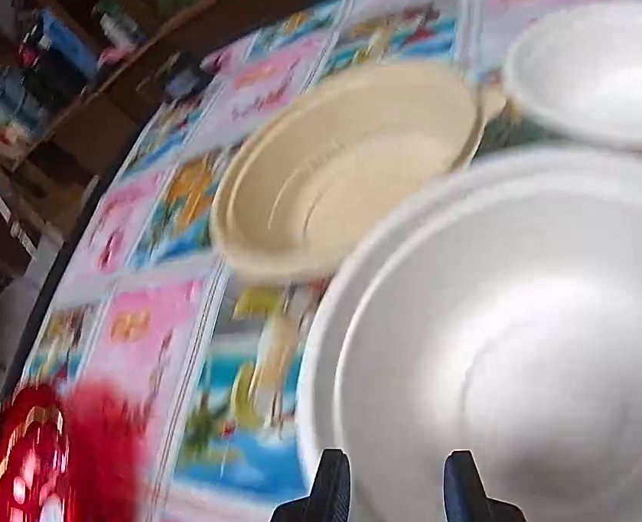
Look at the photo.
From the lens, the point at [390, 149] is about 27.8 cm away.
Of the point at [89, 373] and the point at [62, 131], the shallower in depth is the point at [89, 373].
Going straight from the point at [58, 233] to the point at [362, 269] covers 256.1 cm.
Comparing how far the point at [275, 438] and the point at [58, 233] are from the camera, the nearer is the point at [275, 438].
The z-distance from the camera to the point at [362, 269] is 16.4 cm.
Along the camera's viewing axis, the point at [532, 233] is 15.5 cm out.
